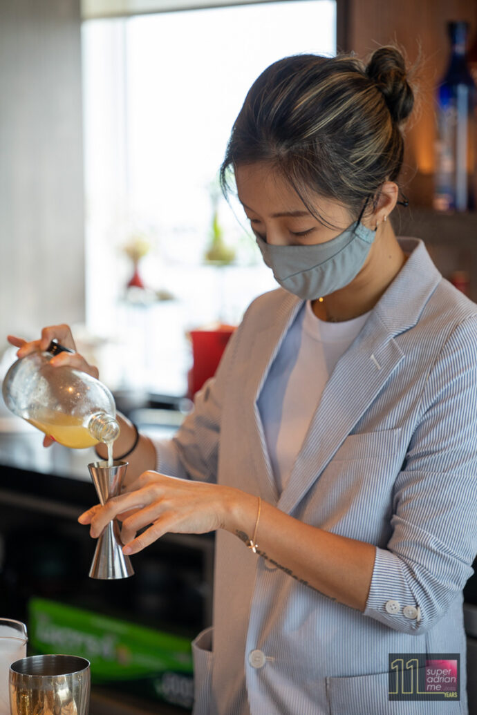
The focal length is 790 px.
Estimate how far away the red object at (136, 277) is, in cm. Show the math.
Edge pixels: (135, 265), (135, 287)
Real span ≈ 10.1 cm
Span in pixels = 287 - 265 = 22 px
Distance from the camera = focal length · real span / span in pixels = 790 · 10.1 / 22 = 362.7 cm
